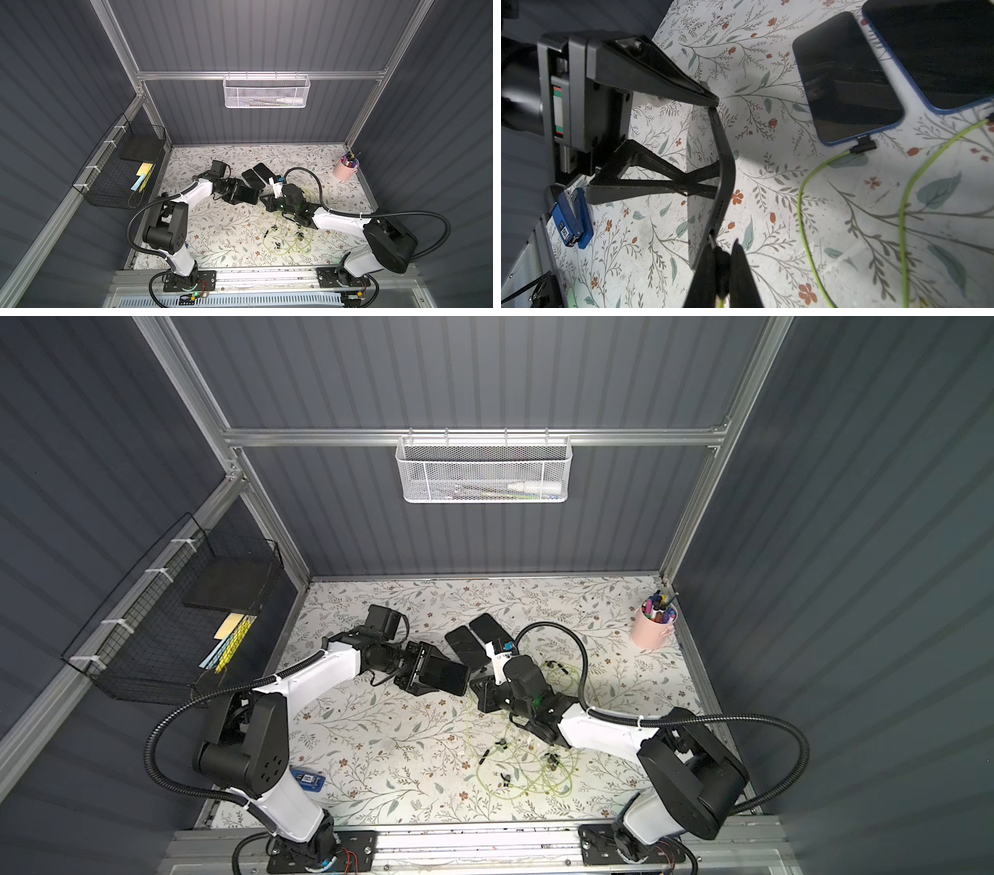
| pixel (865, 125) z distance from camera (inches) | 7.9 |
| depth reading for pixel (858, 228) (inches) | 7.3 |
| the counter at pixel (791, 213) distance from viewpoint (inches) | 8.3 |
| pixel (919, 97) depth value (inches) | 7.7 |
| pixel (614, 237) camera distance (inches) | 12.7 |
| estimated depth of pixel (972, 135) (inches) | 6.7 |
